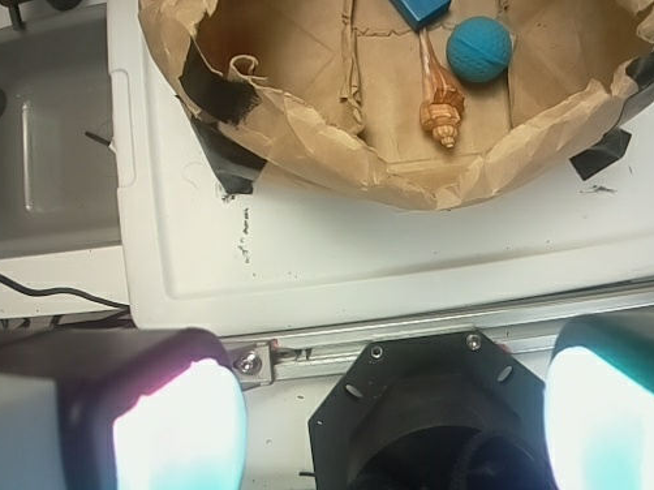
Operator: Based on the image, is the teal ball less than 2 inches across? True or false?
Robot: true
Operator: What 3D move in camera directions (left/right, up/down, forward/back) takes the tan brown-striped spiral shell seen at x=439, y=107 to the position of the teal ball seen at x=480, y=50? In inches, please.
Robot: 0.9 inches to the right; 1.3 inches up; 0.3 inches back
